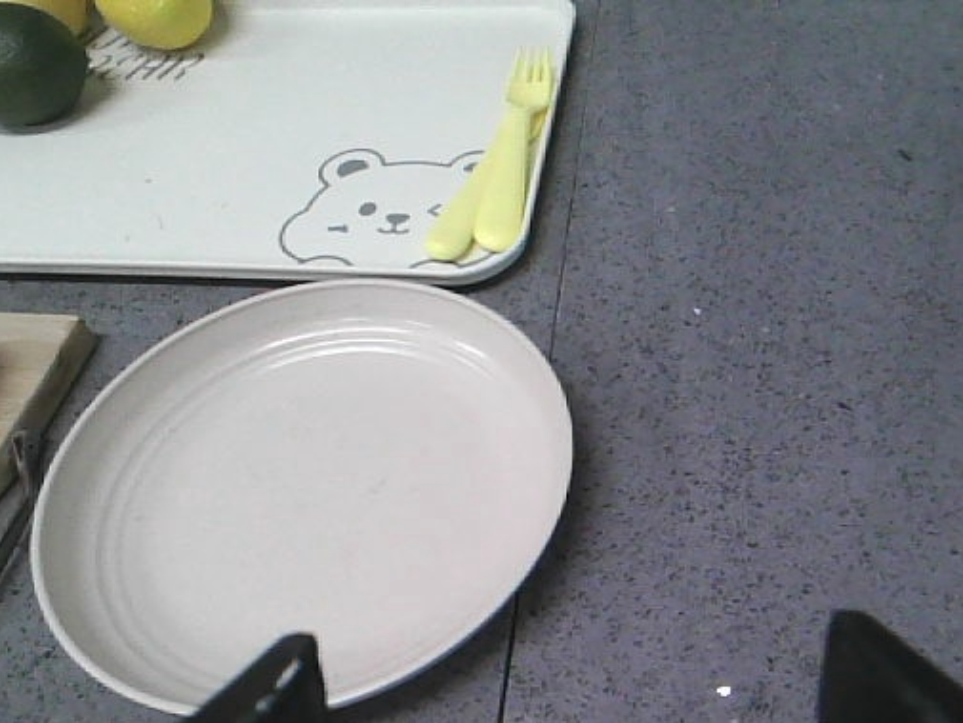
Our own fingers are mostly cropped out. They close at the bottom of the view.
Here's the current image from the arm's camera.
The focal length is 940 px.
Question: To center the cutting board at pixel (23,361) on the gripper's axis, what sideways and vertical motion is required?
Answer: Left 24.0 cm and down 4.3 cm

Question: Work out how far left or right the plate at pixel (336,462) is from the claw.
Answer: Left 9.8 cm

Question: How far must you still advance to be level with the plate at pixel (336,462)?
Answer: 25.4 cm

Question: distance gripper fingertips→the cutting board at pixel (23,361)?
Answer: 38.4 cm

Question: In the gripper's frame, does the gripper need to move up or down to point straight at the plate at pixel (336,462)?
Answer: Down

